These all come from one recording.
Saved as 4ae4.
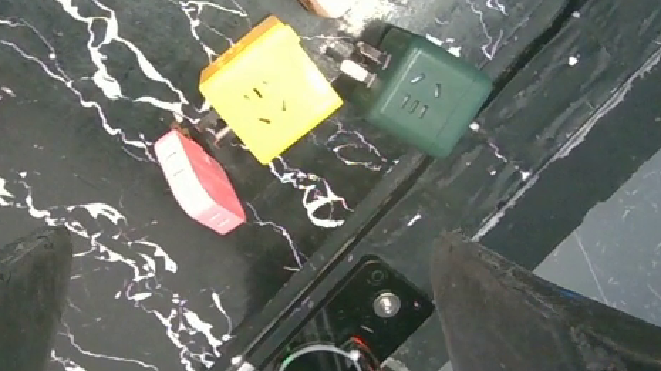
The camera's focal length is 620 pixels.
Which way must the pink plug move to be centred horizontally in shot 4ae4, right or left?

right

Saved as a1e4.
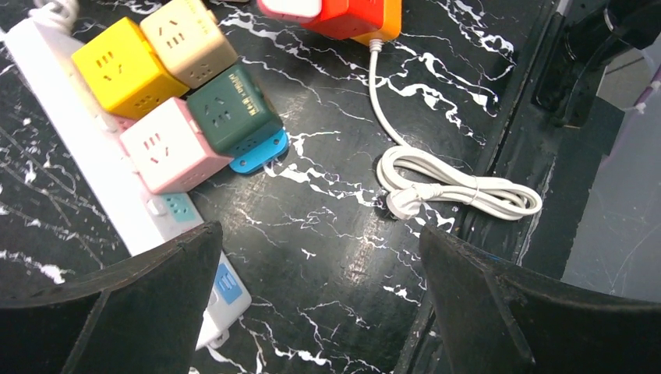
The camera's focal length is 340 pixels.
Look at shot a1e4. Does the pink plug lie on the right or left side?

left

